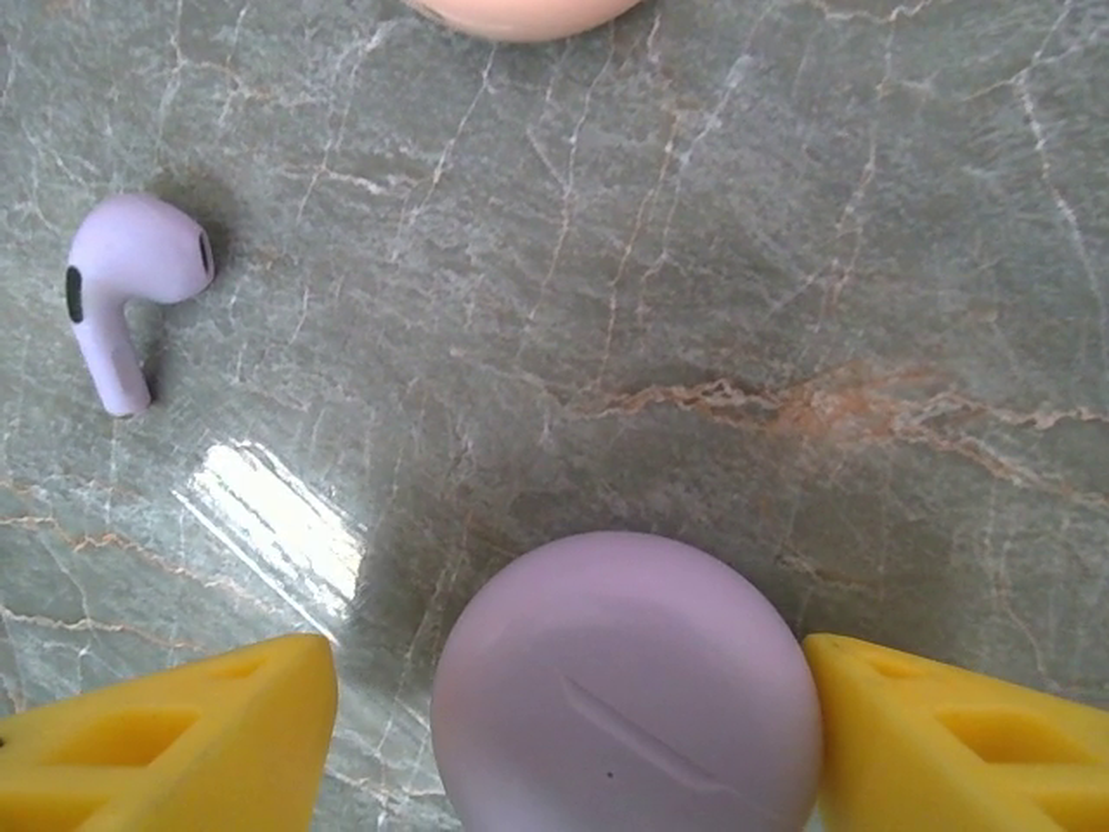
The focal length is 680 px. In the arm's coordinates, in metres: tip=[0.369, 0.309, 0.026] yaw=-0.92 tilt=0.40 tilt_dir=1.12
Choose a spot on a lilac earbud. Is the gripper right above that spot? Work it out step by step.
Lilac earbud: pixel (122, 286)
Where the gripper would land: (564, 665)
Gap right in the image ~ -0.060 m
Gap up in the image ~ 0.052 m
Image right, in the arm's axes = (cos(yaw), sin(yaw)) = (cos(-0.92), sin(-0.92)) = (0.606, -0.796)
Image up, in the arm's axes = (-sin(yaw), cos(yaw)) = (0.796, 0.606)
Move = gap right * image right + gap up * image up = -0.060 * (0.606, -0.796) + 0.052 * (0.796, 0.606) = (0.005, 0.079) m
Target = tip + move = (0.369, 0.309) + (0.005, 0.079) = (0.374, 0.388) m
Distance to move = sqrt(0.005**2 + 0.079**2) = 0.079 m
Lined up (within 0.02 m)? 0.079 >= 0.02, so no
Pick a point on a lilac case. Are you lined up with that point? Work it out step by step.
Lilac case: pixel (624, 683)
Where the gripper would land: (564, 665)
Gap right in the image ~ 0.010 m
Gap up in the image ~ 0.006 m (measured parallel to the ground, though from here the point appears below the landing spot)
Image right, in the arm's axes = (cos(yaw), sin(yaw)) = (cos(-0.92), sin(-0.92)) = (0.606, -0.796)
Image up, in the arm's axes = (-sin(yaw), cos(yaw)) = (0.796, 0.606)
Move = gap right * image right + gap up * image up = 0.010 * (0.606, -0.796) + 0.006 * (0.796, 0.606) = (0.011, -0.004) m
Target = tip + move = (0.369, 0.309) + (0.011, -0.004) = (0.380, 0.305) m
Distance to move = sqrt(0.011**2 + (-0.004)**2) = 0.012 m
Lined up (within 0.02 m)? 0.012 < 0.02, so yes
